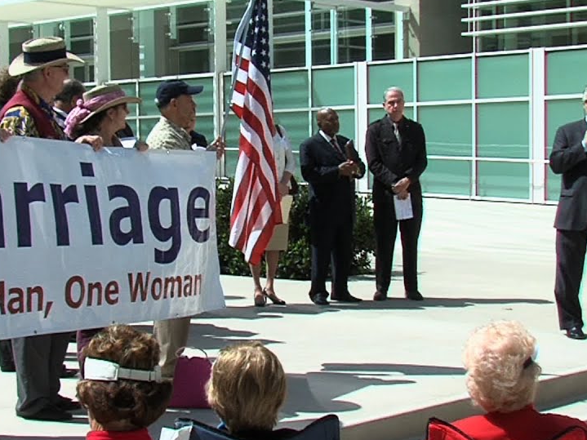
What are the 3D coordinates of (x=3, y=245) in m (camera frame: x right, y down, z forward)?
(-1.45, 0.13, 5.80)

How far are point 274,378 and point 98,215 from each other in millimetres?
2759

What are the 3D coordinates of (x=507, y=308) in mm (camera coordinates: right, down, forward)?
(2101, 876, 11575)

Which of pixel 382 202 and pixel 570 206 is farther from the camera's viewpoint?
pixel 382 202

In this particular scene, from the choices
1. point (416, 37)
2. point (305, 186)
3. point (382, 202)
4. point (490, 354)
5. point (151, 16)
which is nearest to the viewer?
point (490, 354)

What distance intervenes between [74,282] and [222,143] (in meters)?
2.21

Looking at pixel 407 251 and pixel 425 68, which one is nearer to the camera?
pixel 407 251

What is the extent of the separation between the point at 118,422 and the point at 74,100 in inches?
239

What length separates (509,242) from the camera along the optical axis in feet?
61.3

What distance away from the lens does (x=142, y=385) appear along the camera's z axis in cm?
365

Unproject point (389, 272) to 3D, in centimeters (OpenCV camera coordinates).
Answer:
(98, 53, 1193)

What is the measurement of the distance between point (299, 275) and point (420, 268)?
6.62 feet

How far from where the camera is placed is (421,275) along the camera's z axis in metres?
14.4

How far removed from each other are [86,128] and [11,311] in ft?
4.84

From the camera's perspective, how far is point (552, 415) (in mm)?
4006

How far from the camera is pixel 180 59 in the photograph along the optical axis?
24373 mm

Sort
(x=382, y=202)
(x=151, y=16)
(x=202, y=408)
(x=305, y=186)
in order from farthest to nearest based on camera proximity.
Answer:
(x=151, y=16) > (x=305, y=186) > (x=382, y=202) > (x=202, y=408)

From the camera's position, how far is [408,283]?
39.4 ft

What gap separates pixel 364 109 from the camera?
86.4 ft

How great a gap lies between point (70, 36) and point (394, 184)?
53.4ft

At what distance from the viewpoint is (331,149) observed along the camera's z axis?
11.7 metres

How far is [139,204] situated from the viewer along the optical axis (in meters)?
6.69

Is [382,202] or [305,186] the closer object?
[382,202]
